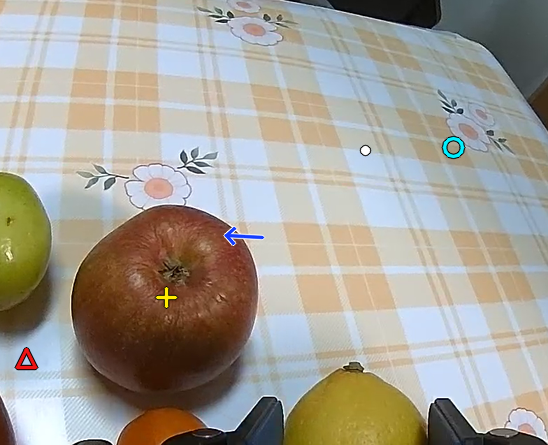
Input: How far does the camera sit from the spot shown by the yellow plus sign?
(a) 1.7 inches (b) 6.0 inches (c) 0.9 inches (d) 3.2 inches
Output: (b) 6.0 inches
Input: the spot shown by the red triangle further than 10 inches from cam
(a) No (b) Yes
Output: (a) No
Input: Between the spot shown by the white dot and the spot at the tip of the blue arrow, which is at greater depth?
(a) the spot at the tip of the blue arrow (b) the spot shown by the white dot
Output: (b) the spot shown by the white dot
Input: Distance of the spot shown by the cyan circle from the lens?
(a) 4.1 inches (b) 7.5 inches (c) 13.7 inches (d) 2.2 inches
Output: (c) 13.7 inches
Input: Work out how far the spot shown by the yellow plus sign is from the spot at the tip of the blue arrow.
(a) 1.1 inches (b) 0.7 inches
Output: (a) 1.1 inches
